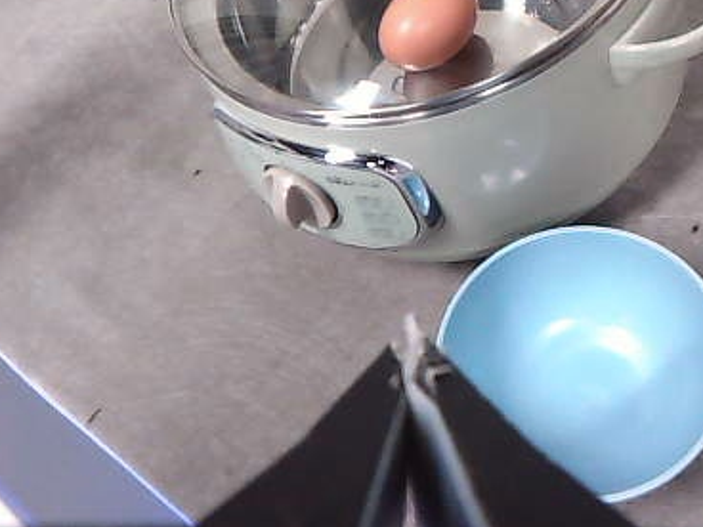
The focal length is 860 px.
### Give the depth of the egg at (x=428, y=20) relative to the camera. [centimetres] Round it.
44 cm

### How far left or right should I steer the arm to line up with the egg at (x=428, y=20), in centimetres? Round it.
right: 1 cm

